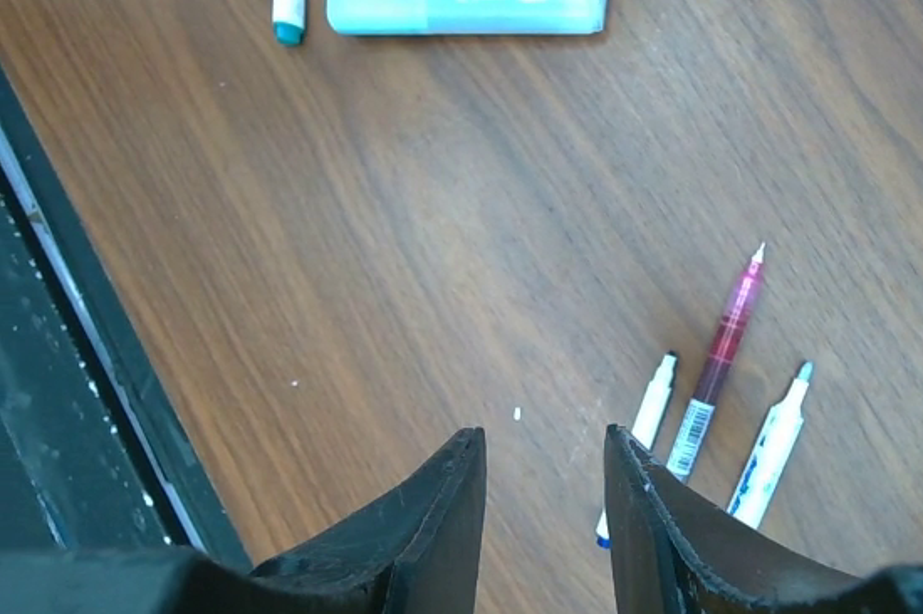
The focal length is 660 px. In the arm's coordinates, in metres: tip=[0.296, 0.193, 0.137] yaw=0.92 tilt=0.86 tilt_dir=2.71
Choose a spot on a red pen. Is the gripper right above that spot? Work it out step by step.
Red pen: at (739, 309)
Where the gripper would land: (621, 394)
Gap right in the picture ≈ 0.046 m
Gap up in the picture ≈ 0.034 m
Picture right, in the arm's axes = (cos(yaw), sin(yaw)) = (cos(0.92), sin(0.92)) = (0.606, 0.796)
Picture up, in the arm's axes = (-sin(yaw), cos(yaw)) = (-0.796, 0.606)
Move = gap right × picture right + gap up × picture up = 0.046 × (0.606, 0.796) + 0.034 × (-0.796, 0.606) = (0.001, 0.057) m
Target = tip + move = (0.296, 0.193) + (0.001, 0.057) = (0.297, 0.250) m
Distance to move = √(0.001² + 0.057²) = 0.057 m
Lined up (within 0.02 m)? 0.057 ≥ 0.02, so no
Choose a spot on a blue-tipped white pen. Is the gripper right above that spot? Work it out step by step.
Blue-tipped white pen: at (782, 423)
Where the gripper would land: (621, 394)
Gap right in the picture ≈ 0.062 m
Gap up in the picture ≈ -0.009 m
Picture right, in the arm's axes = (cos(yaw), sin(yaw)) = (cos(0.92), sin(0.92)) = (0.606, 0.796)
Picture up, in the arm's axes = (-sin(yaw), cos(yaw)) = (-0.796, 0.606)
Move = gap right × picture right + gap up × picture up = 0.062 × (0.606, 0.796) + (-0.009) × (-0.796, 0.606) = (0.045, 0.044) m
Target = tip + move = (0.296, 0.193) + (0.045, 0.044) = (0.341, 0.237) m
Distance to move = √(0.045² + 0.044²) = 0.063 m
Lined up (within 0.02 m)? 0.063 ≥ 0.02, so no
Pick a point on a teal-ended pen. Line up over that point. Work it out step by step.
Teal-ended pen: at (485, 0)
Where the gripper would land: (621, 394)
Gap right in the picture ≈ -0.051 m
Gap up in the picture ≈ 0.157 m
Picture right, in the arm's axes = (cos(yaw), sin(yaw)) = (cos(0.92), sin(0.92)) = (0.606, 0.796)
Picture up, in the arm's axes = (-sin(yaw), cos(yaw)) = (-0.796, 0.606)
Move = gap right × picture right + gap up × picture up = -0.051 × (0.606, 0.796) + 0.157 × (-0.796, 0.606) = (-0.156, 0.055) m
Target = tip + move = (0.296, 0.193) + (-0.156, 0.055) = (0.140, 0.248) m
Distance to move = √((-0.156)² + 0.055²) = 0.165 m
Already lined up (within 0.02 m)? 0.165 ≥ 0.02, so no
